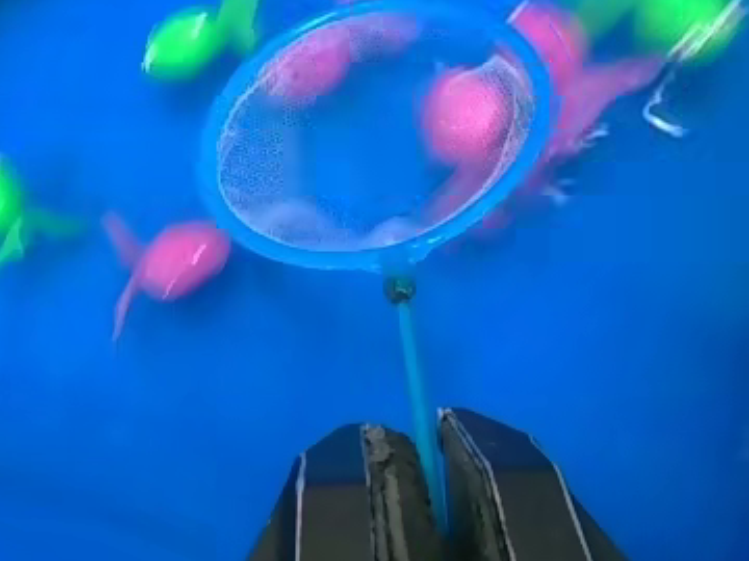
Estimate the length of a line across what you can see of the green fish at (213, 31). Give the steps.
True size ≈ 3.6 cm
Edges: (150, 76), (259, 0)
Size in pixels = sqrt((259 - 150)^2 + (76 - 0)^2) = 133 px
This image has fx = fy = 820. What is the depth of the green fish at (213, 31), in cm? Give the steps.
Distance from the camera = focal length * true size / size in pixels = 820 * 3.6 / 133 = 22.2 cm
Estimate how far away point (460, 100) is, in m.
0.170
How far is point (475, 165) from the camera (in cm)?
16.0
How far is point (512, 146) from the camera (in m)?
0.148
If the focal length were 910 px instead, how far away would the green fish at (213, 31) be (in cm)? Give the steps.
Distance from the camera = focal length * true size / size in pixels = 910 * 3.6 / 133 = 24.6 cm
